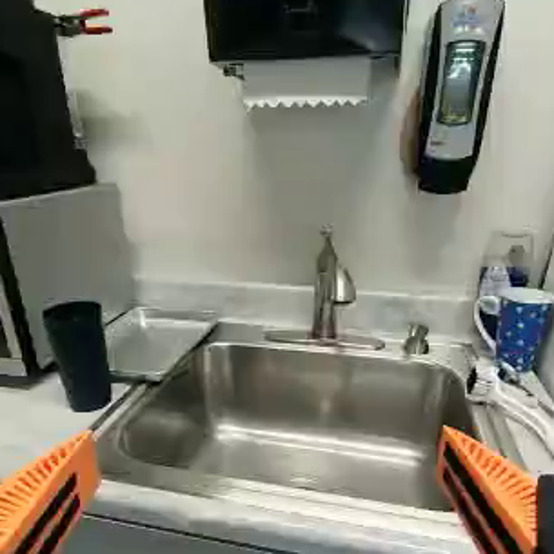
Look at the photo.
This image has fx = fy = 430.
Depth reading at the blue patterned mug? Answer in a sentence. The blue patterned mug sits 77.5cm from the camera.
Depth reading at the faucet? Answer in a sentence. The faucet sits 88.2cm from the camera.
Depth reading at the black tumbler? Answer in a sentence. The black tumbler sits 67.5cm from the camera.
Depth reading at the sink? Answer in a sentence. The sink sits 96.5cm from the camera.
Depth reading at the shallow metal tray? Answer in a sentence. The shallow metal tray sits 93.0cm from the camera.
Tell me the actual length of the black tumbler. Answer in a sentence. Based on the photo, the length of the black tumbler is estimated at 18.3cm.
